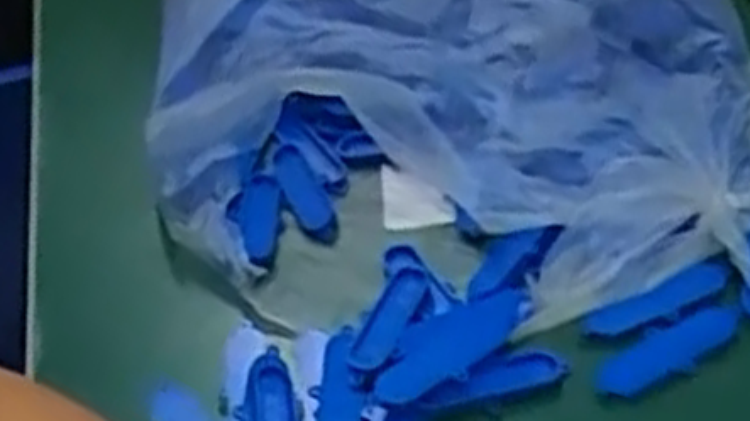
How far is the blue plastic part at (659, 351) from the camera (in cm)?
42.4
